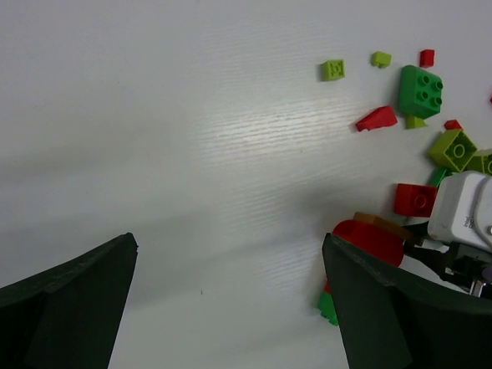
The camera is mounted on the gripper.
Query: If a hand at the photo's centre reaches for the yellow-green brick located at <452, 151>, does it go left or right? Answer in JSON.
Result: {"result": "right"}
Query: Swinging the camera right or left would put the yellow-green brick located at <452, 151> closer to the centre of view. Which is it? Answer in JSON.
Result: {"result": "right"}
